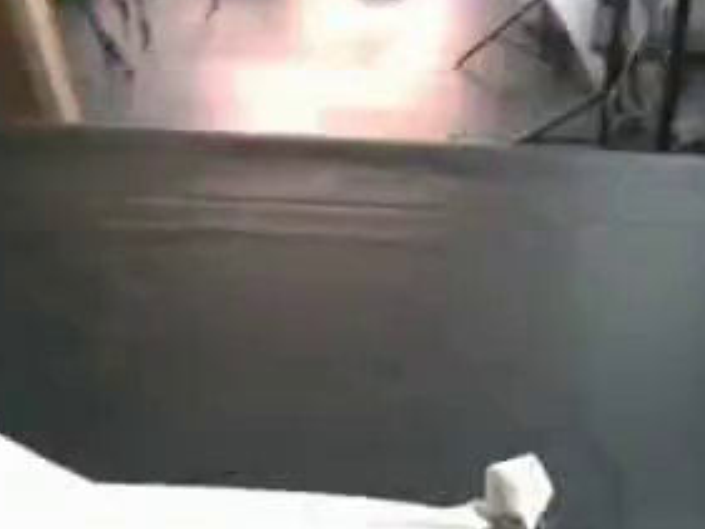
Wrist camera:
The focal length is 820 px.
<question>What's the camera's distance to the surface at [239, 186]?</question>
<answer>42.2 cm</answer>
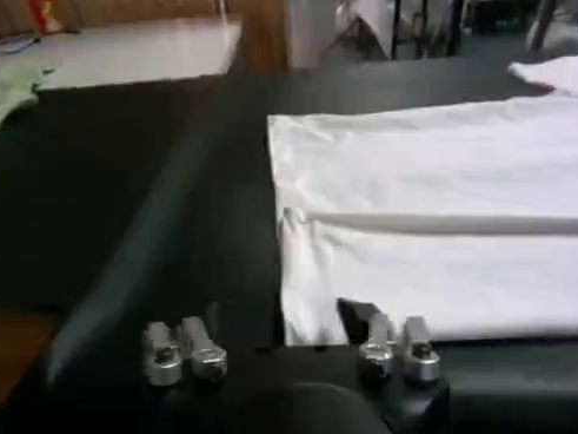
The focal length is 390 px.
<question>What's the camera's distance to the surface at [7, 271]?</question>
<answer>31.9 cm</answer>
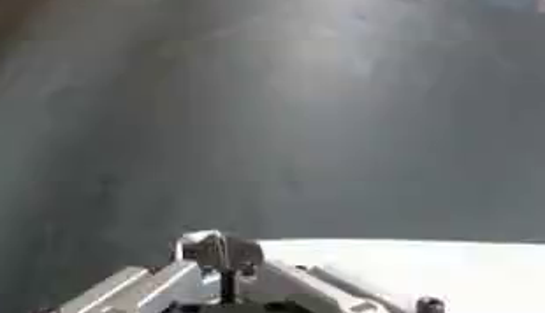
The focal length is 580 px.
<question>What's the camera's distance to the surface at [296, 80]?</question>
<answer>35.4 cm</answer>
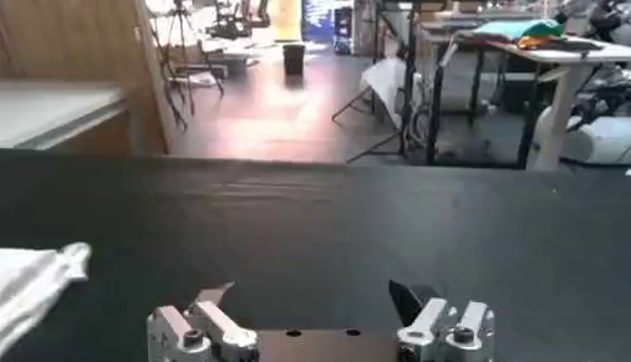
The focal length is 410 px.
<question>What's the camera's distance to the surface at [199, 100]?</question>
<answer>426.2 cm</answer>
